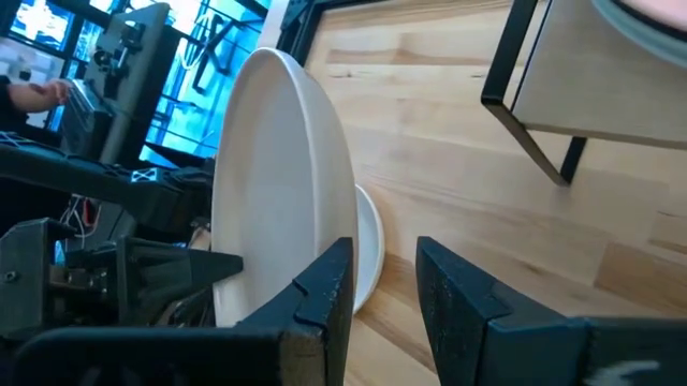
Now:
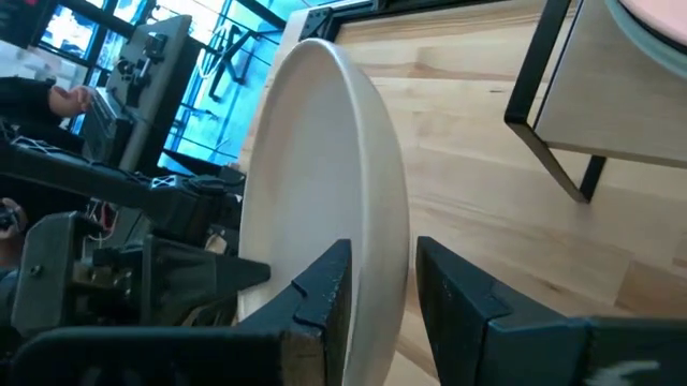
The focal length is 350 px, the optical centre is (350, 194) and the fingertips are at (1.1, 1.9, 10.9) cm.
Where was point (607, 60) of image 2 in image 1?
[583, 41]
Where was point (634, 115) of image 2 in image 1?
[611, 94]
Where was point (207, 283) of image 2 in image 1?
[183, 278]
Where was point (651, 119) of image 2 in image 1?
[627, 97]
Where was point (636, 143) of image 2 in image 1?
[612, 121]
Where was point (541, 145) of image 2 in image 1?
[519, 127]
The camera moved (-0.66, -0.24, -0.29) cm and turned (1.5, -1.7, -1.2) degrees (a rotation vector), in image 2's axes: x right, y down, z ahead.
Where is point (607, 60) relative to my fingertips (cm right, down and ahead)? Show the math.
In image 1: (583, 41)
Lens distortion: small
Without the rotation = (583, 41) rotated by (-1.5, 1.7, 1.2) degrees = (599, 54)
Shift in x = 599 - 607 = -8 px, too small to triangulate
Depth ≈ 17.1 cm
Right of the camera ≈ 12.7 cm
Down from the camera ≈ -6.7 cm
From the fingertips = (right, down, depth) - fingertips = (12.7, -6.7, 17.1) - (1.1, 1.9, 10.9) = (11.6, -8.6, 6.2) cm
Would closing now pinch that exact spot? no
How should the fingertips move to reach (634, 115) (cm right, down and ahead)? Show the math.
In image 1: (611, 94)
Lens distortion: small
Without the rotation = (611, 94) rotated by (-1.5, 1.7, 1.2) degrees = (628, 107)
Shift in y = 107 - 115 = -8 px, too small to triangulate
Depth ≈ 15.8 cm
Right of the camera ≈ 13.0 cm
Down from the camera ≈ -3.6 cm
From the fingertips = (right, down, depth) - fingertips = (13.0, -3.6, 15.8) - (1.1, 1.9, 10.9) = (11.9, -5.5, 4.9) cm
Would closing now pinch that exact spot? no
